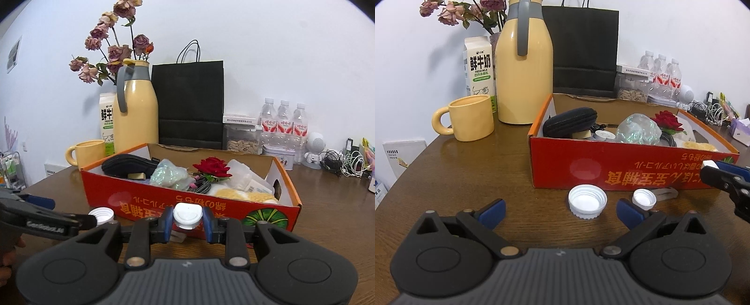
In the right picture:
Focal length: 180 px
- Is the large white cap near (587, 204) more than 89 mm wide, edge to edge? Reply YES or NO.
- NO
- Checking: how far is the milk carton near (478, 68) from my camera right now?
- Around 388 mm.
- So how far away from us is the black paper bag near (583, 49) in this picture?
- Roughly 434 mm.
